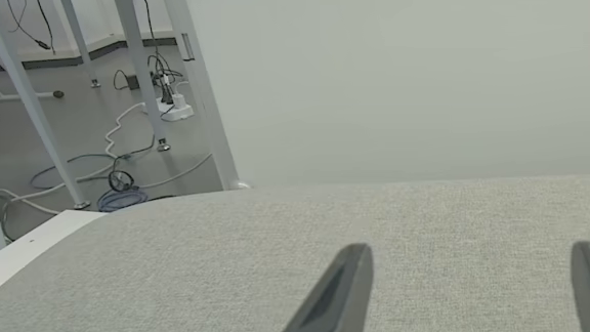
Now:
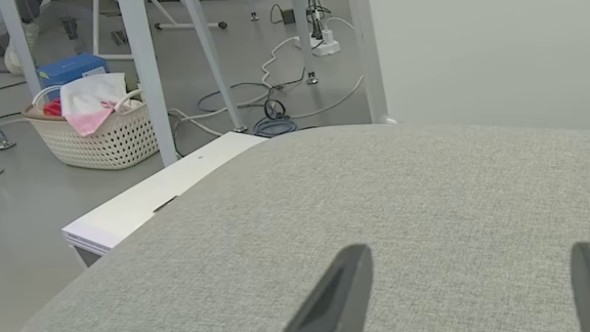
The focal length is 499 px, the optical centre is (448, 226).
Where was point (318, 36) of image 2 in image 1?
[168, 101]
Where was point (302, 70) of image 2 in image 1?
[152, 137]
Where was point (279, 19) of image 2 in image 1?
[123, 85]
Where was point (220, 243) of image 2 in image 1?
[44, 327]
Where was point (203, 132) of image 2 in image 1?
[37, 212]
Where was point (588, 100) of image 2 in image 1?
[425, 152]
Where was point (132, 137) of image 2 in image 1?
out of view
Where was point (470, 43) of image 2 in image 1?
[310, 107]
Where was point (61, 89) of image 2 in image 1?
out of view
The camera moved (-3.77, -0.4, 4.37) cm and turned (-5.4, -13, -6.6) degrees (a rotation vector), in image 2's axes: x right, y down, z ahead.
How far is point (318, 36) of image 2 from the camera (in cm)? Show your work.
Match in image 1: (168, 101)
Lens distortion: small
Corrected for the turn = (168, 101) rotated by (5.4, 13, 6.6) degrees = (313, 40)
Shift in x = 313 - 318 = -5 px, too small to triangulate
Depth ≈ 194.3 cm
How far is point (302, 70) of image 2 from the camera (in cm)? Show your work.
Match in image 1: (152, 137)
Lens distortion: small
Corrected for the turn = (152, 137) rotated by (5.4, 13, 6.6) degrees = (297, 74)
Shift in x = 297 - 302 = -5 px, too small to triangulate
Depth ≈ 172.3 cm
